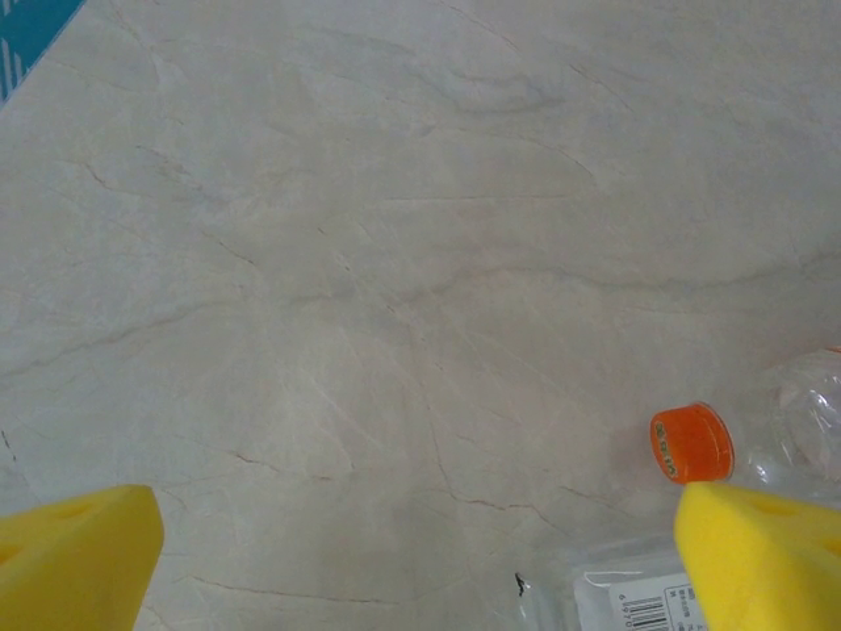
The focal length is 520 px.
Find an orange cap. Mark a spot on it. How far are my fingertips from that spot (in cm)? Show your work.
Where the fingertips would meet: pixel (417, 512), depth ≈ 9.3 cm
Orange cap: pixel (691, 442), depth ≈ 20.3 cm
Ahead = object depth - fingertip depth = 20.3 - 9.3 = 11.0 cm
Right of the fingertips ≈ 11.0 cm
Down from the fingertips ≈ 1.5 cm
Straight-line distance = √(ahead² + right² + down²) = √(11.0² + 11.0² + 1.5²) = 15.6 cm
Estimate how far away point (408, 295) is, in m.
0.27
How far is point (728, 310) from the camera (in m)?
0.26
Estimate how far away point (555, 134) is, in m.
0.30
